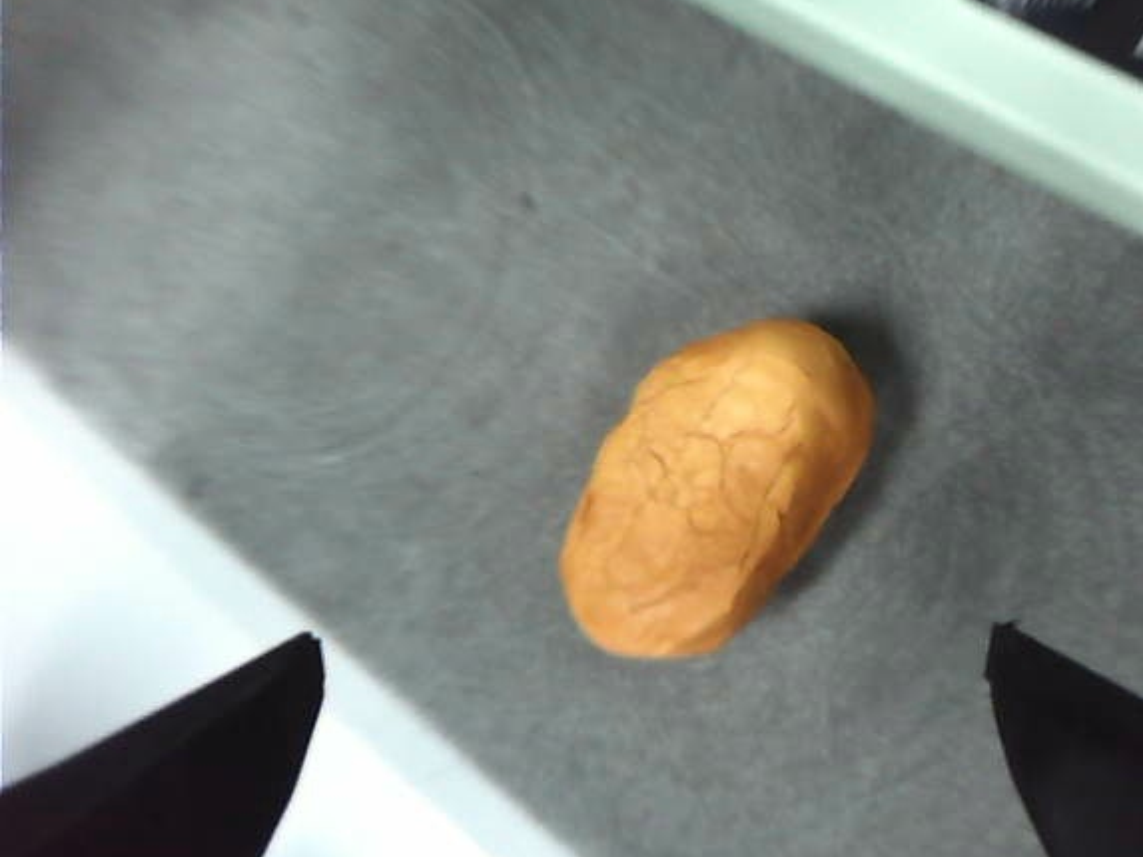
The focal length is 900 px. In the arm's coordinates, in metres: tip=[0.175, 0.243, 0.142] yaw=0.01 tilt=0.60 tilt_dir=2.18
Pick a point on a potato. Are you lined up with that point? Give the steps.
Potato: at (743, 437)
Spot straight below the gripper: (820, 609)
Error right in the image ≈ -0.008 m
Error up in the image ≈ 0.039 m
Image right, in the arm's axes = (cos(yaw), sin(yaw)) = (cos(0.01), sin(0.01)) = (1.000, 0.010)
Image up, in the arm's axes = (-sin(yaw), cos(yaw)) = (-0.010, 1.000)
Move = error right × image right + error up × image up = -0.008 × (1.000, 0.010) + 0.039 × (-0.010, 1.000) = (-0.008, 0.039) m
New position = tip + move = (0.175, 0.243) + (-0.008, 0.039) = (0.167, 0.282) m
Distance to move = √((-0.008)² + 0.039²) = 0.040 m
Lined up (within 0.02 m)? 0.040 ≥ 0.02, so no
